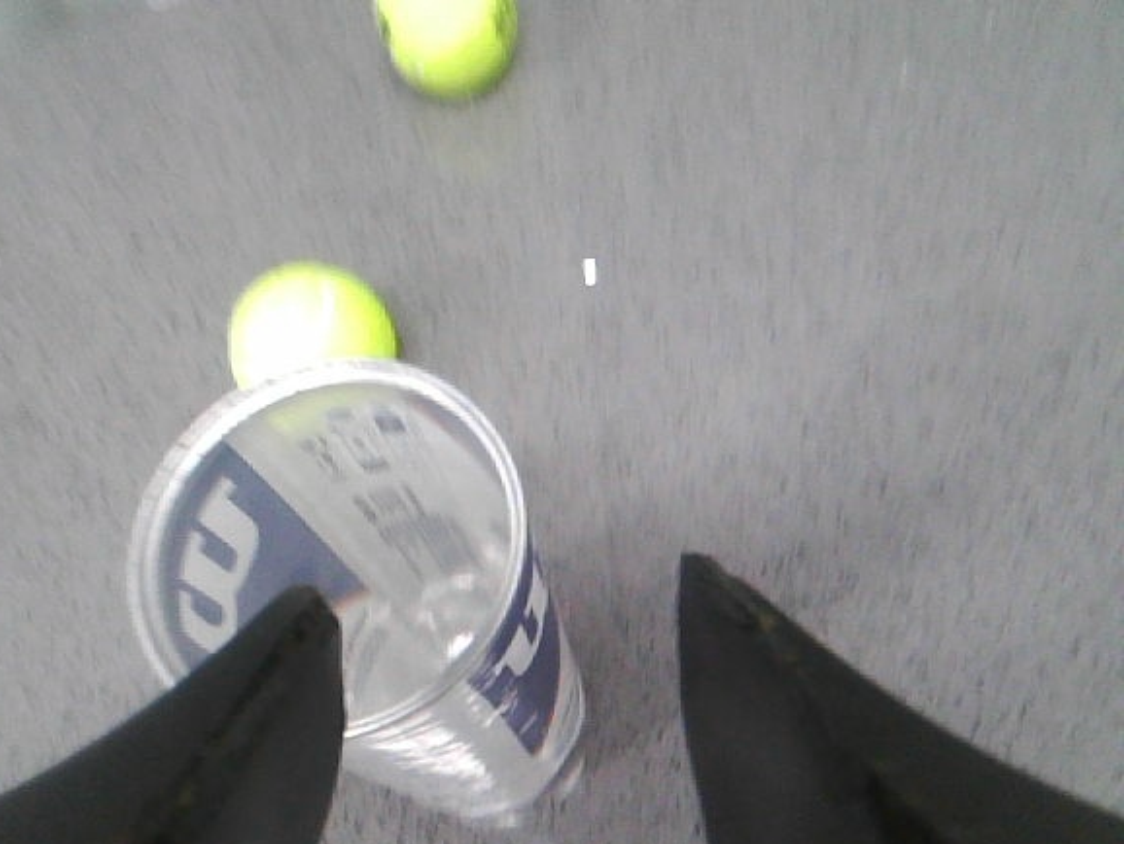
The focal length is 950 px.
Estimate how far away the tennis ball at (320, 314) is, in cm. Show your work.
True span ≈ 6.2 cm
Edge pixels: (227, 333), (380, 302)
Span in pixels = sqrt((380 - 227)^2 + (333 - 302)^2) = 156 px
Distance = focal length * true span / span in pixels = 950 * 6.2 / 156 = 37.8 cm
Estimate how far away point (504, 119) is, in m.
0.488
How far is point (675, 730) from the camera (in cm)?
35.2
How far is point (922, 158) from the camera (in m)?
0.442
